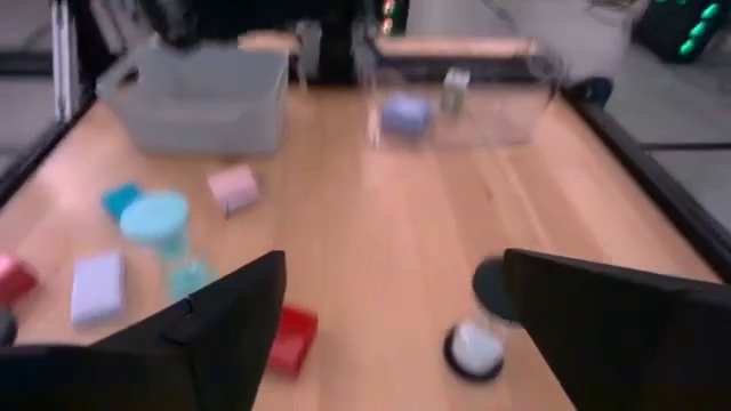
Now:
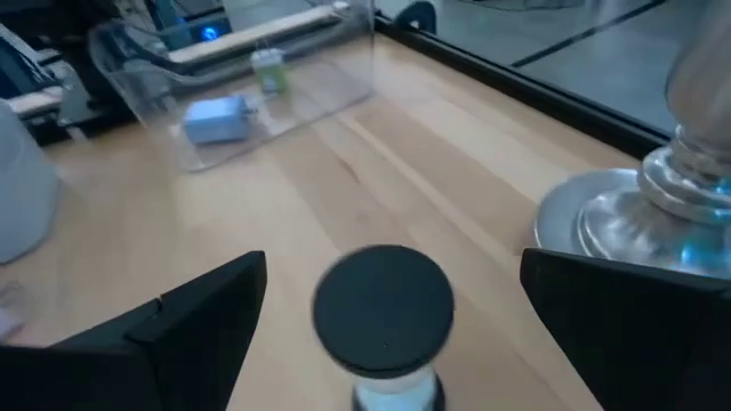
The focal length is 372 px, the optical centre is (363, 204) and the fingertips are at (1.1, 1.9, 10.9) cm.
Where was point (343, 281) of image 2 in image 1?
[487, 274]
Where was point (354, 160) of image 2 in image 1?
[495, 189]
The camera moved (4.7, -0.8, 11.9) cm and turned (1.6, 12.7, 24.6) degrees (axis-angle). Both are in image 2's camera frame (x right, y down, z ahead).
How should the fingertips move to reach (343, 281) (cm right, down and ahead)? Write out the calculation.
Match in image 1: (487, 274)
Lens distortion: small
With the camera's turn undone = (487, 274) rotated by (-1.6, -12.7, -24.6) degrees = (422, 242)
Disparity in x = 422 - 343 = 79 px
Pixels from centre = 422 - 363 = 59 px
Depth = (focal length · move right - pixels from centre · move ahead) / disparity = (372 · 4.7 - 59 · 11.9) / 79 = (1748.4 - 702.1) / 79 = 1046.3 / 79 = 13.2 cm
Right of the camera = (x - centre x) · depth / focal length = (343 - 363) · 13.2 / 372 = -0.7 cm
Down from the camera = (y - centre y) · depth / focal length = (281 - 204) · 13.2 / 372 = 2.7 cm
From the fingertips = (right, down, depth) - fingertips = (-0.7, 2.7, 13.2) - (1.1, 1.9, 10.9) = (-1.8, 0.8, 2.3) cm
Is that point where the fingertips would close? no
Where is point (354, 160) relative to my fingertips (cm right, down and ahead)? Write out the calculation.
Match in image 1: (495, 189)
Lens distortion: small
With the camera's turn undone = (495, 189) rotated by (-1.6, -12.7, -24.6) degrees = (395, 166)
Disparity in x = 395 - 354 = 41 px
Pixels from centre = 395 - 363 = 32 px
Depth = (focal length · move right - pixels from centre · move ahead) / disparity = (372 · 4.7 - 32 · 11.9) / 41 = (1748.4 - 380.8) / 41 = 1367.6 / 41 = 33.4 cm
Right of the camera = (x - centre x) · depth / focal length = (354 - 363) · 33.4 / 372 = -0.8 cm
Down from the camera = (y - centre y) · depth / focal length = (160 - 204) · 33.4 / 372 = -4.0 cm
From the fingertips = (right, down, depth) - fingertips = (-0.8, -4.0, 33.4) - (1.1, 1.9, 10.9) = (-1.9, -5.9, 22.5) cm
Is that point where the fingertips would close? no
